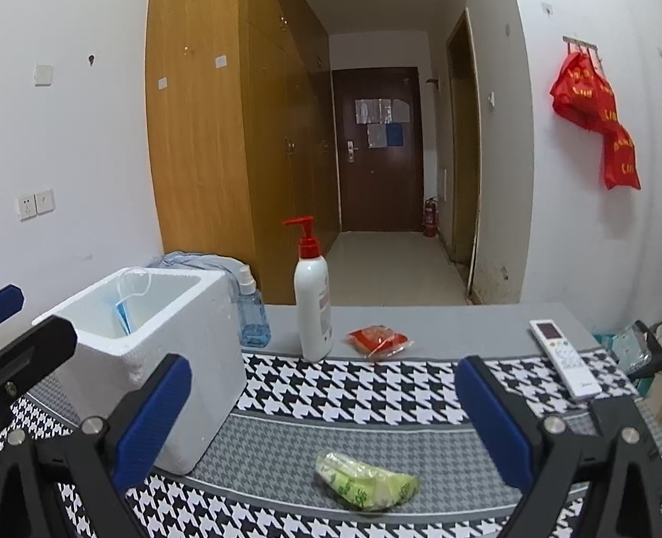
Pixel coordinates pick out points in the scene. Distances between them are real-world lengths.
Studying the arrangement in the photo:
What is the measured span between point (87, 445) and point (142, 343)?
0.182 m

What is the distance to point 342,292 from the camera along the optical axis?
93.82 inches

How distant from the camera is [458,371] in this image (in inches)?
4.17

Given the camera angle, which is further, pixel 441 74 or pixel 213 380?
pixel 441 74

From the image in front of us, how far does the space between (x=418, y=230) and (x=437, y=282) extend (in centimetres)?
155.5

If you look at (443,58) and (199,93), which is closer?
(199,93)

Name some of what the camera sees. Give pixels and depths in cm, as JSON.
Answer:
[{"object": "foam box", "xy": [166, 328], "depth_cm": 24.1}]

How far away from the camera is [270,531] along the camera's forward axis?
0.202 metres

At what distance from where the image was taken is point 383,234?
12.509 ft

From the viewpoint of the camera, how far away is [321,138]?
9.700 ft

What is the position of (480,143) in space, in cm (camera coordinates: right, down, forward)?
(97.3, -80.7, 179.8)

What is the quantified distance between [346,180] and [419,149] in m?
0.982

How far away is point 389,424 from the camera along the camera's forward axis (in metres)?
0.324

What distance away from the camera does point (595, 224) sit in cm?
107.0

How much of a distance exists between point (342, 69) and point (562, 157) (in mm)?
3133

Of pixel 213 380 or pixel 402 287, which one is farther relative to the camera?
pixel 402 287

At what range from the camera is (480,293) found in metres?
1.934

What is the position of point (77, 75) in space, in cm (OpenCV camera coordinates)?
(-109.4, -84.0, 86.0)
